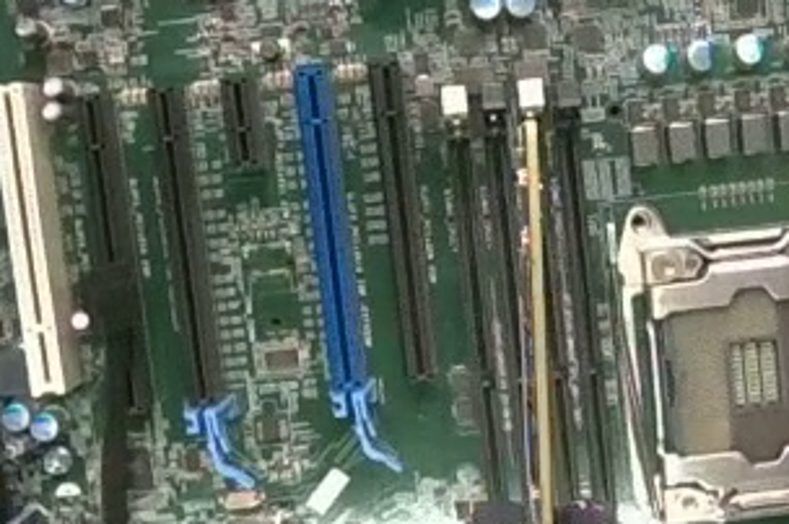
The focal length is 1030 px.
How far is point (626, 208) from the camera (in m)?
0.294
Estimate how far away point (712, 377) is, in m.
0.295
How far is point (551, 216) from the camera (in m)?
0.292
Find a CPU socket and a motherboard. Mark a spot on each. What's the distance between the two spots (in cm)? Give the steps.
CPU socket: at (753, 351), depth ≈ 29.5 cm
Motherboard: at (247, 216), depth ≈ 29.1 cm
Difference in the image plane ≈ 15.0 cm
Depth difference = 29.5 − 29.1 = 0.4 cm
Total distance = √(difference in the image plane² + depth difference²) = √(15.0² + 0.4²) = 15.0 cm
